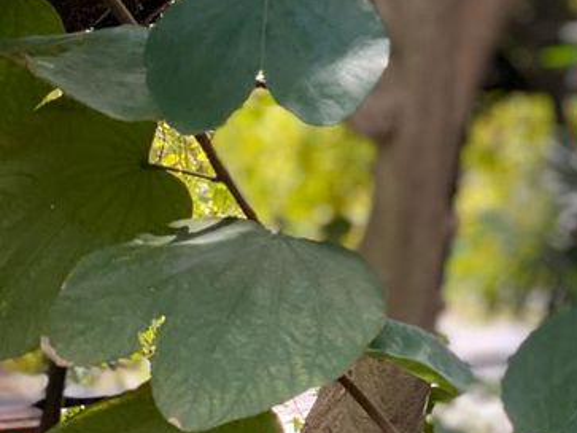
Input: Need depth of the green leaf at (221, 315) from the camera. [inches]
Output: 34 in
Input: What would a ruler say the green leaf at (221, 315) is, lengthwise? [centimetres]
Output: 11 cm
